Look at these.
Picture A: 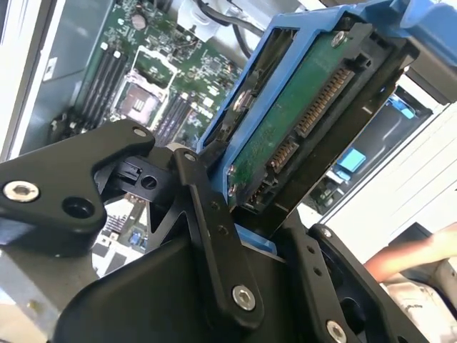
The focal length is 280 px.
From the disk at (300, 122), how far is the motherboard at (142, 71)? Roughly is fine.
Roughly 41 centimeters.
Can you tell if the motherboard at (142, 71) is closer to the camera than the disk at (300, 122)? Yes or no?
No.
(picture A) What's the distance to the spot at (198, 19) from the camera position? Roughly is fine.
It's about 35 centimeters away.
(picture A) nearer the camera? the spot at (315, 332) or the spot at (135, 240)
The spot at (315, 332), by the look of it.
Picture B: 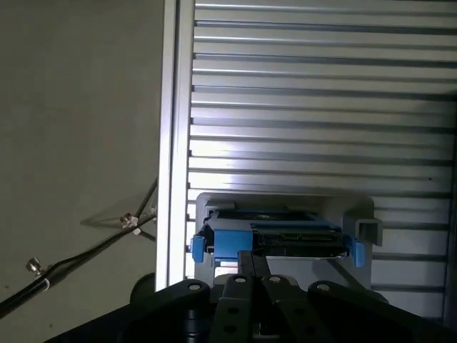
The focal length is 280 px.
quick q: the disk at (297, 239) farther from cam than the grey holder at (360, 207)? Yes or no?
No.
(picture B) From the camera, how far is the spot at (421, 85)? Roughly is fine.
Estimated at 35 centimeters.
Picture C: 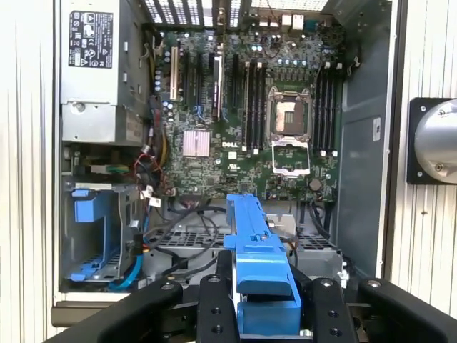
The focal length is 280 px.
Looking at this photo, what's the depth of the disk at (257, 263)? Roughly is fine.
Close to 12 centimeters.
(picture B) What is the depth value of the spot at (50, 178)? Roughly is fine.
Its depth is about 117 centimeters.
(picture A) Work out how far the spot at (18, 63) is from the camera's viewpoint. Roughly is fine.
It's about 30 centimeters away.
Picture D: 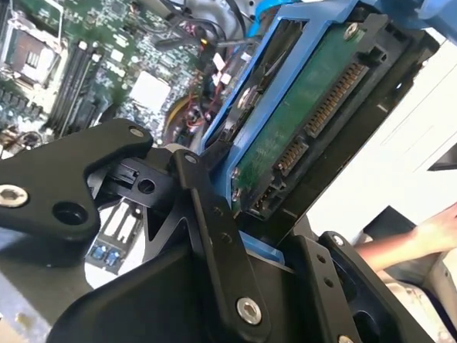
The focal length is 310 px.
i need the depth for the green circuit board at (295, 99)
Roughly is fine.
11 centimeters or so.
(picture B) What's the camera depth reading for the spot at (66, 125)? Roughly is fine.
Its depth is about 118 centimeters.
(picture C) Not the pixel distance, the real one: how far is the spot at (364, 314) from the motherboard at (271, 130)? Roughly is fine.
Estimated: 41 centimeters.
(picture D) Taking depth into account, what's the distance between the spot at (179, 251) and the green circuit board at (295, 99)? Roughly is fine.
Roughly 7 centimeters in a straight line.
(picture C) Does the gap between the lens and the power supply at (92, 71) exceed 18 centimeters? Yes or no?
Yes.
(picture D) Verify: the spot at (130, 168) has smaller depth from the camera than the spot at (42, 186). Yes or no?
No.
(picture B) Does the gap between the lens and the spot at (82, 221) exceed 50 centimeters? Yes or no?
Yes.
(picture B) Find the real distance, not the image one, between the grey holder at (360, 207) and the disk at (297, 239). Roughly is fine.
About 19 centimeters.
